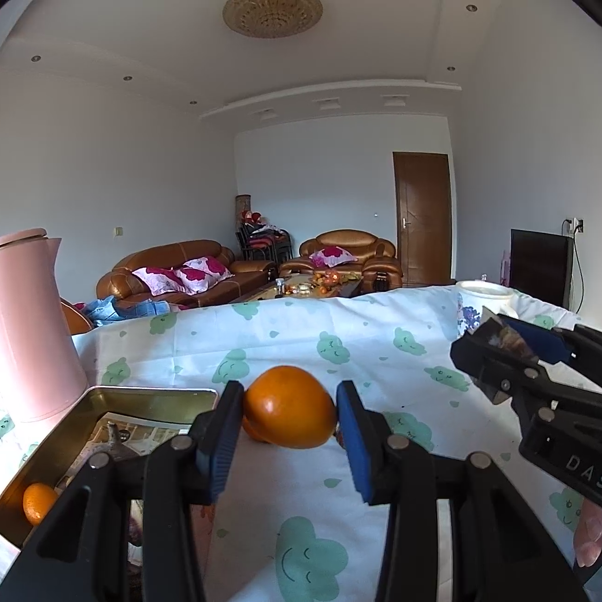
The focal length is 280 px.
1. In the frame, which way do you look from the white mug at (473, 293) to find the large orange fruit at (288, 410): down or up?
Down.
2. From the camera's view, to reach the white mug at (473, 293), which way must the large orange fruit at (288, 410) travel horizontally?
Right.
3. If the white cloth at (386, 341) were picked up and set down at the large orange fruit at (288, 410), which way would it have moved across the image: left or right?
Left.
4. Would a 1.6 cm gap between the fingers be too small for the large orange fruit at (288, 410)?
Yes.
